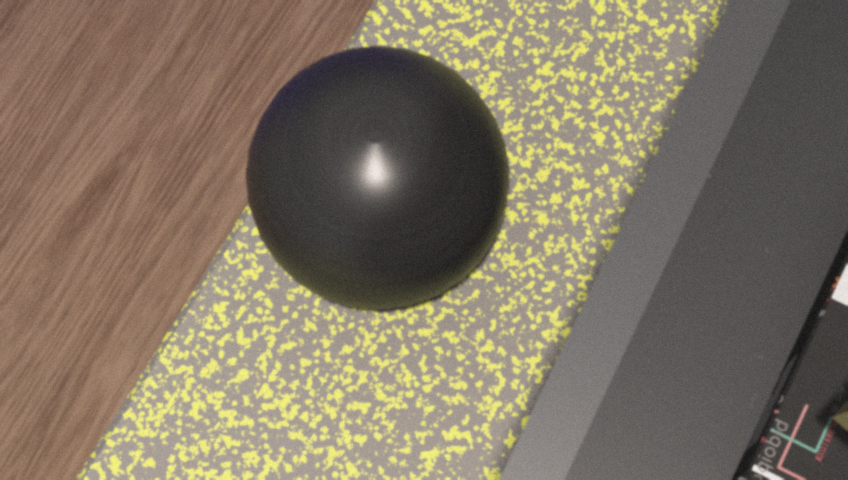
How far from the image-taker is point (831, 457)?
1.363ft

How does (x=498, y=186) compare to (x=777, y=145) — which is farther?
(x=777, y=145)

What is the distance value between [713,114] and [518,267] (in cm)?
17.2

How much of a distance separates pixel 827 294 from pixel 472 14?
4.53 inches

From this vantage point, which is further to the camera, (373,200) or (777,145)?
(777,145)

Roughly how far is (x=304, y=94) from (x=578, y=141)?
0.084m

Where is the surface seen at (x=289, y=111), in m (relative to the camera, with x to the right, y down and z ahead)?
(-0.029, -0.028, 0.413)

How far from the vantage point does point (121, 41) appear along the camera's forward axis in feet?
4.689

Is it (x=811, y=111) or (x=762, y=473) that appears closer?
(x=762, y=473)

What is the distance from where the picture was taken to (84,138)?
4.622 feet

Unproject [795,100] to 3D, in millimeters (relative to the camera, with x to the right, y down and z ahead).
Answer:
(92, -35, 466)

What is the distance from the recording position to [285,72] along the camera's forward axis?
142.3 cm

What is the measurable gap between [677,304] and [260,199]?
0.106 meters

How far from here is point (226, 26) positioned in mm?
1433

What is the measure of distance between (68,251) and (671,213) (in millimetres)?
1142

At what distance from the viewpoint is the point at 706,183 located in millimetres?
460

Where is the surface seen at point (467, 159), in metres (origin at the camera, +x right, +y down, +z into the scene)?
(0.009, -0.018, 0.409)

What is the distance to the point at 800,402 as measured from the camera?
419 mm

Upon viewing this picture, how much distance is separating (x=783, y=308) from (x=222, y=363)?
135 millimetres

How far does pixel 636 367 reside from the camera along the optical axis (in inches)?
17.65

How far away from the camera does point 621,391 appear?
17.59 inches
